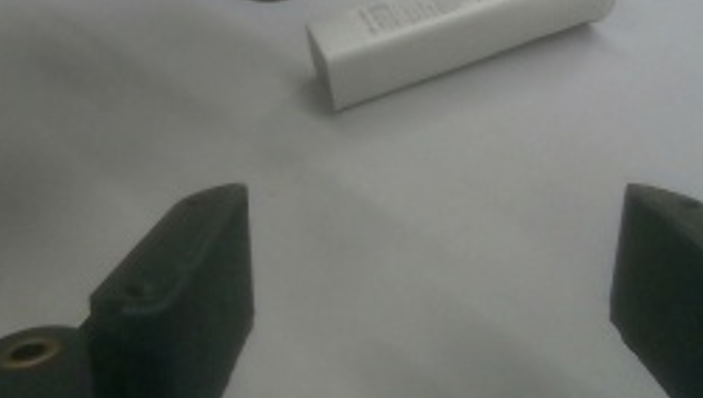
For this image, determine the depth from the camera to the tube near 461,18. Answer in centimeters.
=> 16.7 cm
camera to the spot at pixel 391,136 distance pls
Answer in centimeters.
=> 16.9 cm
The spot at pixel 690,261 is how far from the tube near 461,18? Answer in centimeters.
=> 10.9 cm
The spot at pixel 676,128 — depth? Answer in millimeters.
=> 162 mm
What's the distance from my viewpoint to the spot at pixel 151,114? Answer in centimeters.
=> 18.3 cm
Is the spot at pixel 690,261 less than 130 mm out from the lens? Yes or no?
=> yes
